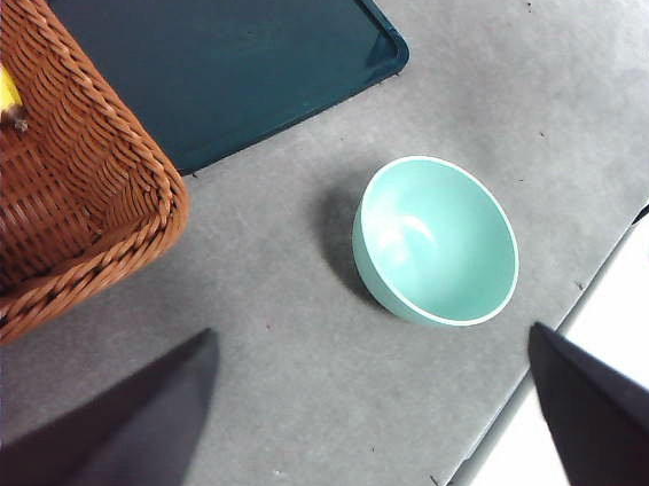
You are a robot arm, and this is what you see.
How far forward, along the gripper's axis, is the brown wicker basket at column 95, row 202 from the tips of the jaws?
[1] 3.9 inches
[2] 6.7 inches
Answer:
[2]
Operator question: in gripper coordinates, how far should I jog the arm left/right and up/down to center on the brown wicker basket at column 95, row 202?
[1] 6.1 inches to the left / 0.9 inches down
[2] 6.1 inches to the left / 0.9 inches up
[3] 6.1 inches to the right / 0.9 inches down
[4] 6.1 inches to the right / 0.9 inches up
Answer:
[1]
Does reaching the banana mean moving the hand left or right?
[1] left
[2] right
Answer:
[1]
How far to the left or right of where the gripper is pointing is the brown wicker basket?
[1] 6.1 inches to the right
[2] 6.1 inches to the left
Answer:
[2]
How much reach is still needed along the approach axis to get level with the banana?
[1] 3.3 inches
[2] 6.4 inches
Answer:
[2]
